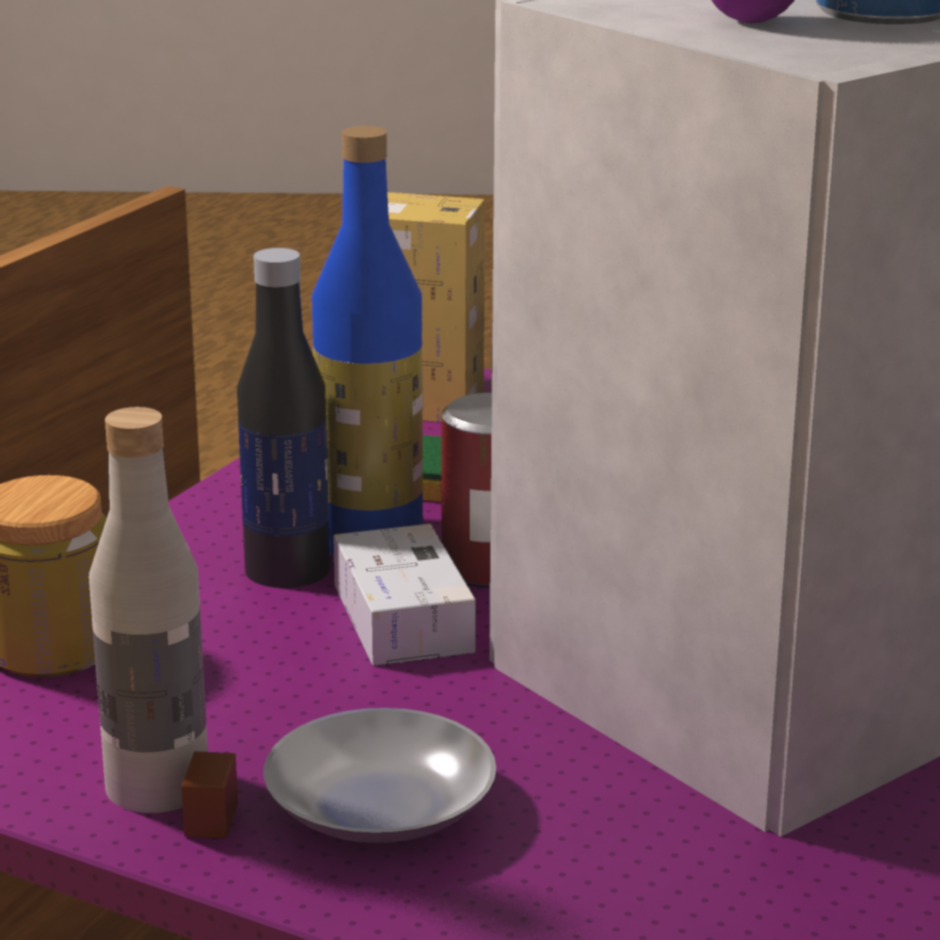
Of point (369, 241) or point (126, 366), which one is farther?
point (126, 366)

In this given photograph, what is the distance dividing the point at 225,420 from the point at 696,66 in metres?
2.51

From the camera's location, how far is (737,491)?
1.14 m

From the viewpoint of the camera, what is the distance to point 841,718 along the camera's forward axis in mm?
1185

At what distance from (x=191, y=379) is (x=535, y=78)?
901 millimetres

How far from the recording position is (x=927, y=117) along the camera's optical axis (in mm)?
1062

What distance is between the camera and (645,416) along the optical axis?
3.868 feet

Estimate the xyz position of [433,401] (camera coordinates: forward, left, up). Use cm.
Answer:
(172.5, 3.0, 5.6)

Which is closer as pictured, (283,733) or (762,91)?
(762,91)

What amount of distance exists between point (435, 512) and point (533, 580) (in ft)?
0.92

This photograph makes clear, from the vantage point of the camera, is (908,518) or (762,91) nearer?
(762,91)

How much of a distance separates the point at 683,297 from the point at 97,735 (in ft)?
1.48

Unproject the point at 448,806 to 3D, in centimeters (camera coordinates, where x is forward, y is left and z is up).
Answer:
(120.1, 1.2, -19.1)

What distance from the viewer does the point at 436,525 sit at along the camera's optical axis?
155.2 centimetres

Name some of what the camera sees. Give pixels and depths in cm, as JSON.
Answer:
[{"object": "bowl", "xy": [380, 774], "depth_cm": 123.5}]

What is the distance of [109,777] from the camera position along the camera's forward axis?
3.966 ft

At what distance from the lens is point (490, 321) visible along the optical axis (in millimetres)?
3975

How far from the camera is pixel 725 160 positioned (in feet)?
3.54
